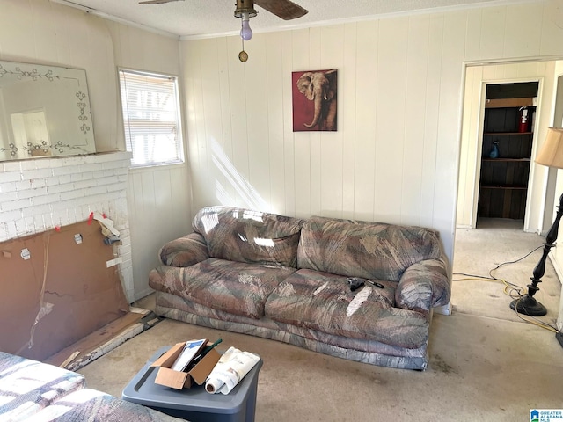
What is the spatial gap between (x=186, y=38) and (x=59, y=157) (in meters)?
1.87

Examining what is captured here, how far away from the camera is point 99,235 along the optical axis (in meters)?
3.07

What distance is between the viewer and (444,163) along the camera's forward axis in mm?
3146

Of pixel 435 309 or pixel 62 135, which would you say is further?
pixel 435 309

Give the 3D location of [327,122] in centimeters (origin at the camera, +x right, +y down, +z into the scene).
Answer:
(40, -76, 346)

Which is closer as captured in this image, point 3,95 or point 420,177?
point 3,95

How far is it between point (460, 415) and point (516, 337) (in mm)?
1081

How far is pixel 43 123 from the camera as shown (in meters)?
2.68

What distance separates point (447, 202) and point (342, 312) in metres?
1.32

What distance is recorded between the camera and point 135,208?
3.54 metres

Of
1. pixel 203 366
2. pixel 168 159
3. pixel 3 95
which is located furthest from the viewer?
pixel 168 159

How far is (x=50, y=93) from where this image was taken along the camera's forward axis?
2.73 meters

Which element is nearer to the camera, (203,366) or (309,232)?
(203,366)

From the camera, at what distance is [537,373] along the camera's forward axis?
2.47 meters

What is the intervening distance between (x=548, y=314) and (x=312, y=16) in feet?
10.0

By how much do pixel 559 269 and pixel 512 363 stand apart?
1.91 meters

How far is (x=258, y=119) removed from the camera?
3.75 m

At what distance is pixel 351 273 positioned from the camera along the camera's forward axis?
3.11 metres

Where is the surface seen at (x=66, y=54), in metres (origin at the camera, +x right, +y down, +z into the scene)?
(-1.54, -1.13, 2.87)

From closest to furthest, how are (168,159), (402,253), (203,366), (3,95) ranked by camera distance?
(203,366)
(3,95)
(402,253)
(168,159)

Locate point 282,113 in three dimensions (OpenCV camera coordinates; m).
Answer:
(0.01, -0.88, 3.64)

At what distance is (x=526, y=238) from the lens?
207 inches

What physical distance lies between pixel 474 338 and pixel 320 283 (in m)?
1.19
